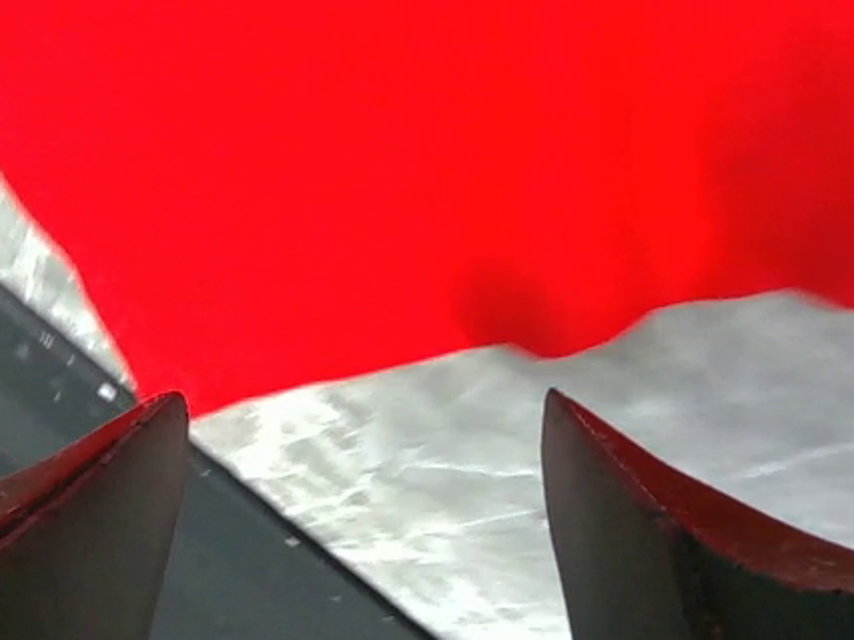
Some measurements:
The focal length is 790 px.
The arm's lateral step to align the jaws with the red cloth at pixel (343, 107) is 0.006 m to the left.
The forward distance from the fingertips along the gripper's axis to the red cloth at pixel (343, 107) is 0.071 m.
